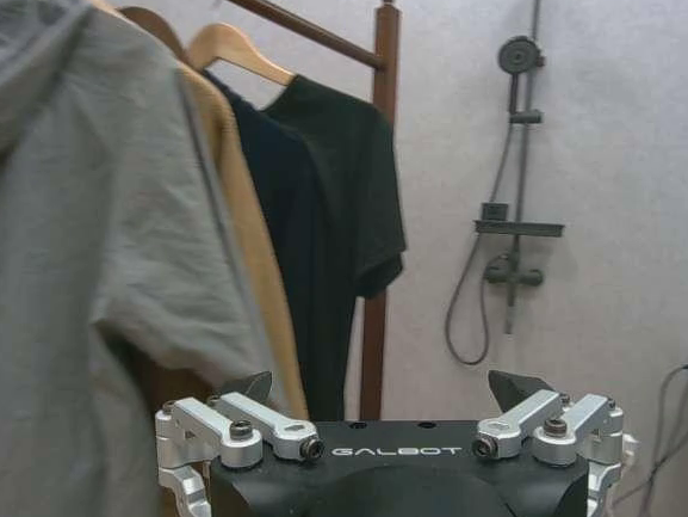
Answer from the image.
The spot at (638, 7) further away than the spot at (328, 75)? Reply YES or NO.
NO.
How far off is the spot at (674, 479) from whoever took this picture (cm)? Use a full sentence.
The z-distance from the camera to the spot at (674, 479) is 145 centimetres.
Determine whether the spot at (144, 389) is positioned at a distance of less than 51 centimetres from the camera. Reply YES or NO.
YES.
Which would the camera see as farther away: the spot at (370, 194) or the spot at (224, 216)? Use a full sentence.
As for the spot at (370, 194) and the spot at (224, 216), the farther away is the spot at (370, 194).
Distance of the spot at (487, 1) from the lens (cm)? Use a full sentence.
The spot at (487, 1) is at a depth of 161 centimetres.
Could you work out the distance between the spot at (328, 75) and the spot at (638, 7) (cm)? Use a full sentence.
A string stretched from the spot at (328, 75) to the spot at (638, 7) would measure 105 centimetres.
